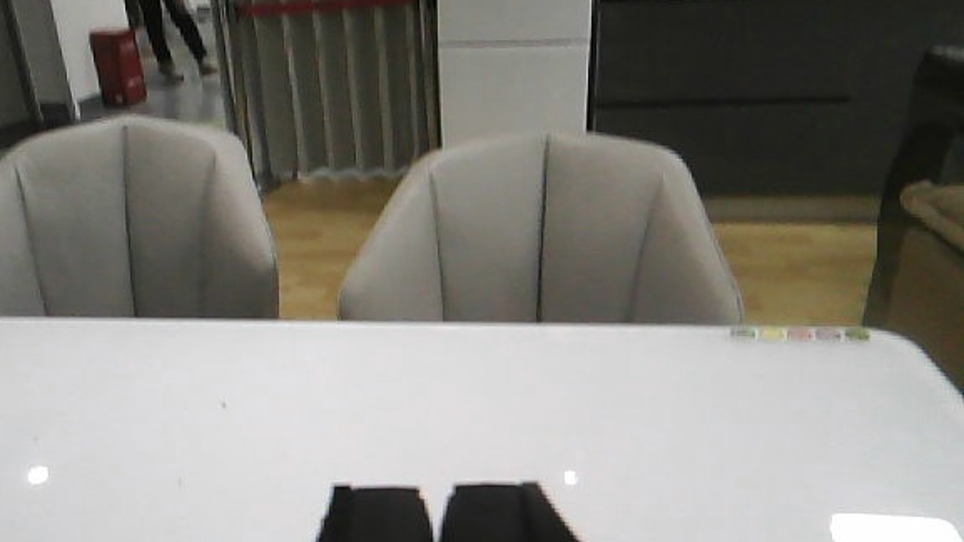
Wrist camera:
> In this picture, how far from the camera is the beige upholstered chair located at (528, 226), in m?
Looks like 1.065 m.
